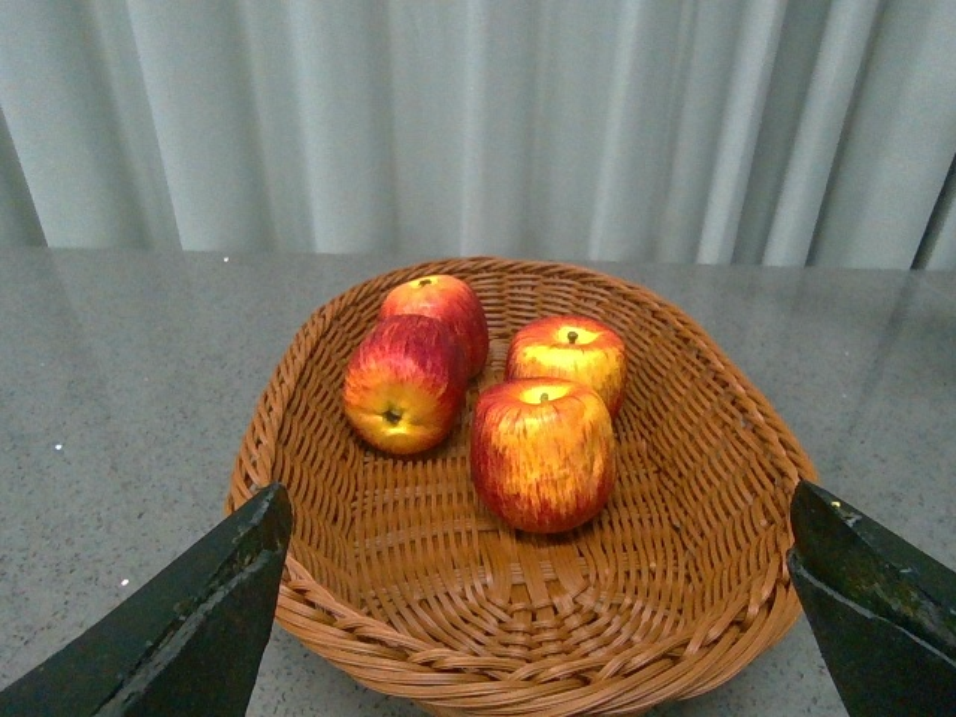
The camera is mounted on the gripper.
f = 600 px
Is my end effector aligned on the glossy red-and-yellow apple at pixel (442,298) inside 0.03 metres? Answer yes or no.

No

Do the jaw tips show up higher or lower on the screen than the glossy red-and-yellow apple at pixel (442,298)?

Lower

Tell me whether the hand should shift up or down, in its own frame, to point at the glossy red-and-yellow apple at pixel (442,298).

Down

